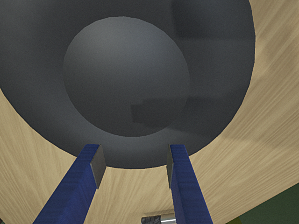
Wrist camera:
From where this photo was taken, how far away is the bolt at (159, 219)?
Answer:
Around 0.297 meters.
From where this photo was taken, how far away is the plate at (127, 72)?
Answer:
Around 0.126 meters.
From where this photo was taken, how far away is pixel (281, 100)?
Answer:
Around 0.148 meters.
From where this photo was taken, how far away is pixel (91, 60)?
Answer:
Around 0.120 meters.
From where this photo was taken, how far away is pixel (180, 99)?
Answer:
Around 0.142 meters.
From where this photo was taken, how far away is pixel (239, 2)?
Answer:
Around 0.085 meters.
